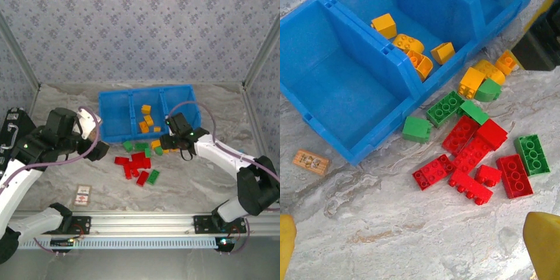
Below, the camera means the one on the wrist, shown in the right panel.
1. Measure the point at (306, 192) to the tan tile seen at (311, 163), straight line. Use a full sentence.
The 3D distance between the point at (306, 192) and the tan tile seen at (311, 163) comes to 0.051 m.
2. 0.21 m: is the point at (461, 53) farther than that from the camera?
yes
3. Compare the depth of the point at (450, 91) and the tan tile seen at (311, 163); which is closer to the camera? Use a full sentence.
Of the tan tile seen at (311, 163) and the point at (450, 91), the one nearer the lens is the tan tile seen at (311, 163).
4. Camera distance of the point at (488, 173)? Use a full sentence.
Measured from the camera, the point at (488, 173) is 0.353 m away.
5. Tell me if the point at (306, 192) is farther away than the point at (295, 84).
no
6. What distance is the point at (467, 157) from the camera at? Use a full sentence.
The depth of the point at (467, 157) is 0.371 m.
